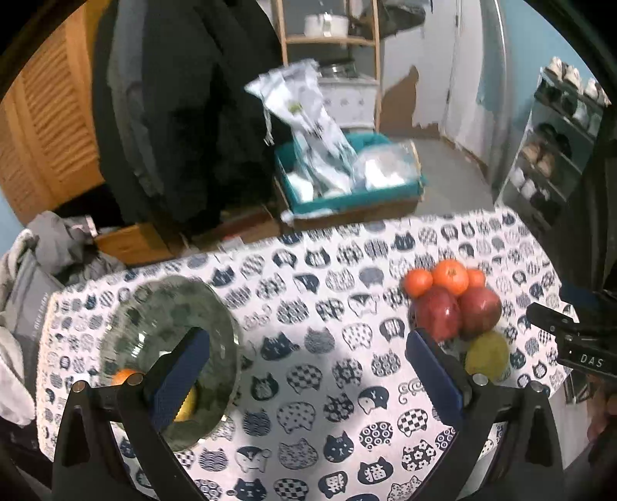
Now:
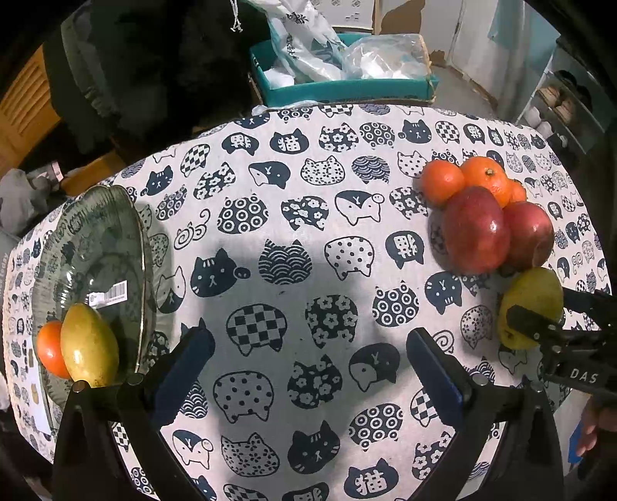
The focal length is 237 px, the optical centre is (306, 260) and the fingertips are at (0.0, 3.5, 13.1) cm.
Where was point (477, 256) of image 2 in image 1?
[436, 332]
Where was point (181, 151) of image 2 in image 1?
[239, 257]
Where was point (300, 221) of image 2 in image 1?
[327, 315]
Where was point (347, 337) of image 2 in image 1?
[356, 383]
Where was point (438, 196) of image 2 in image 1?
[414, 293]
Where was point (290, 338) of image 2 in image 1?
[324, 383]
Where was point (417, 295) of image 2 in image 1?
[399, 357]
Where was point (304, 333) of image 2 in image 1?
[332, 380]
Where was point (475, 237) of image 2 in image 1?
[434, 321]
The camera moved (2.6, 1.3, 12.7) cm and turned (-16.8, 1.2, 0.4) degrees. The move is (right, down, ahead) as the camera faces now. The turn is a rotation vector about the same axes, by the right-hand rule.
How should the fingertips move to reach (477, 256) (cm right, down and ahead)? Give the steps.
In image 1: (436, 332)
Lens distortion: too large to triangulate
Estimated depth ≈ 14.4 cm
Right of the camera ≈ 12.8 cm
Down from the camera ≈ -0.3 cm
Offset = (right, down, depth) − fingertips = (12.8, -0.3, 14.4) − (0.0, 3.5, 13.1) = (12.8, -3.8, 1.3) cm
Would the fingertips close on that exact spot? no
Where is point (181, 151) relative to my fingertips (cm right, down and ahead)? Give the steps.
In image 1: (239, 257)
Lens distortion: too large to triangulate
Estimated depth ≈ 21.7 cm
Right of the camera ≈ -13.9 cm
Down from the camera ≈ -12.1 cm
Offset = (right, down, depth) − fingertips = (-13.9, -12.1, 21.7) − (0.0, 3.5, 13.1) = (-13.9, -15.6, 8.6) cm
Would the fingertips close on that exact spot? no
